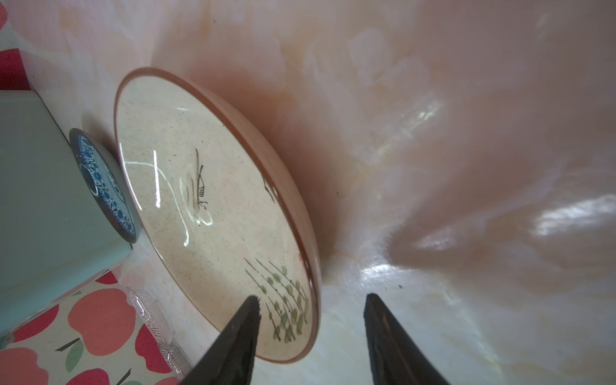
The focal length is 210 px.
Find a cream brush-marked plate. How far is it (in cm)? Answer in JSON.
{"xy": [221, 209], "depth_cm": 15.8}
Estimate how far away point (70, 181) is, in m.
0.361
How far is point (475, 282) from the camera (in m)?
0.084
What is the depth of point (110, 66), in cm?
18.9
